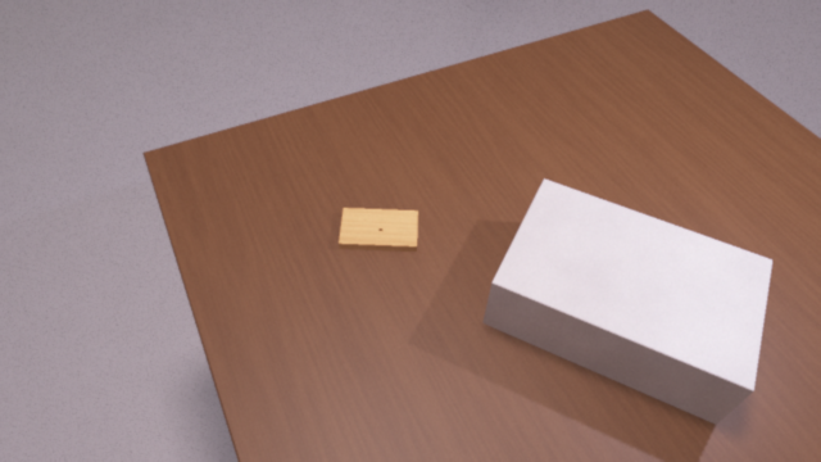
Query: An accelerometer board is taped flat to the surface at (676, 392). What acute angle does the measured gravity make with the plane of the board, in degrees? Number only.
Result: 0
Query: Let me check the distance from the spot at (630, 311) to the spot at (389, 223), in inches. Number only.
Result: 11
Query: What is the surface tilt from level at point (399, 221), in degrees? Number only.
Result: 0
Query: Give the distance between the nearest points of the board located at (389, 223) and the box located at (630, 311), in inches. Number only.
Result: 4
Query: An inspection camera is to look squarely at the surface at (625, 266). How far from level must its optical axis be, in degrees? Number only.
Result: 90
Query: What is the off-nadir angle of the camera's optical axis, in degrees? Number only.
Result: 39
